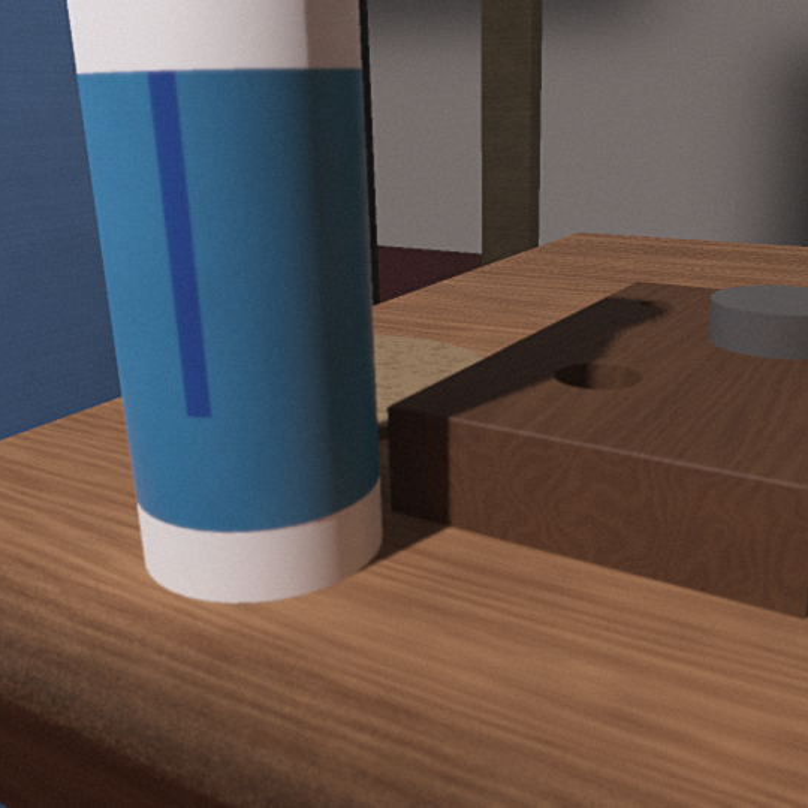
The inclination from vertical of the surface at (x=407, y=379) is 90°.
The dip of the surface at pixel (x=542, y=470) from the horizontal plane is 90°.
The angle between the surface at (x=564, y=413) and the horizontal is 0°.
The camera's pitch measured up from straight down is 71°.
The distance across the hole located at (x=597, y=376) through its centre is 21 mm.
